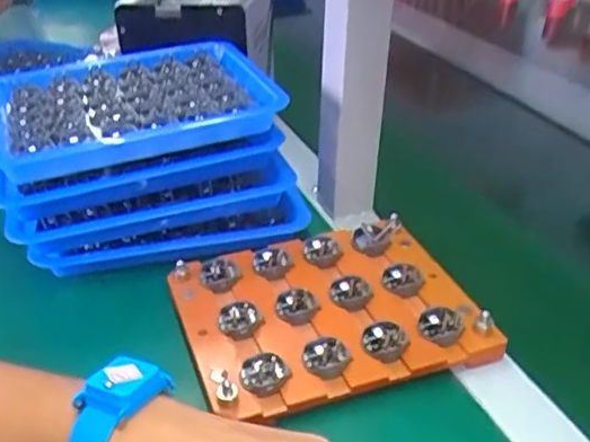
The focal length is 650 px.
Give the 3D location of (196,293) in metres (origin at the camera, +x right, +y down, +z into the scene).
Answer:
(-0.070, 0.052, 0.461)

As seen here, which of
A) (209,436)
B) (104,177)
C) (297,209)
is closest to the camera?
(209,436)

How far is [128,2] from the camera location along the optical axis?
625mm

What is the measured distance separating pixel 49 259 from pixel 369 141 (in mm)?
305

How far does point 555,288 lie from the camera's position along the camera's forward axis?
4.173ft

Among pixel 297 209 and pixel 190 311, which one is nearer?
pixel 190 311

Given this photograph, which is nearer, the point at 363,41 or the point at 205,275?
the point at 205,275

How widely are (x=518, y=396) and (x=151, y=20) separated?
453 millimetres

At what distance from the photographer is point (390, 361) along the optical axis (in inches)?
16.07

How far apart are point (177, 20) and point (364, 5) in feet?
0.620

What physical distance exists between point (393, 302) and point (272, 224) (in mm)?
123

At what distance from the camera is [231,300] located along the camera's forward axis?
449 mm

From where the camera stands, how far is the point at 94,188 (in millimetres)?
487

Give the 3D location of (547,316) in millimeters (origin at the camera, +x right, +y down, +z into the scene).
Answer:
(507, 192, 1345)

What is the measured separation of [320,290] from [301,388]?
92mm

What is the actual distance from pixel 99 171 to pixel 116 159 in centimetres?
1.9

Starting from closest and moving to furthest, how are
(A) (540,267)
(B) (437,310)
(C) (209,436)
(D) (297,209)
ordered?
(C) (209,436)
(B) (437,310)
(D) (297,209)
(A) (540,267)

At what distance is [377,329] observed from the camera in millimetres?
421

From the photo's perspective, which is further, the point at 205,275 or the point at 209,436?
the point at 205,275

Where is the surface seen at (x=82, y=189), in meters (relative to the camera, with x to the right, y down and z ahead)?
(-0.160, -0.023, 0.484)

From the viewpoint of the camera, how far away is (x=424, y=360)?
0.411 m

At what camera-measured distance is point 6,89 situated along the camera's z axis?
0.540m

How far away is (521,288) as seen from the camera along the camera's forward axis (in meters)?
1.314
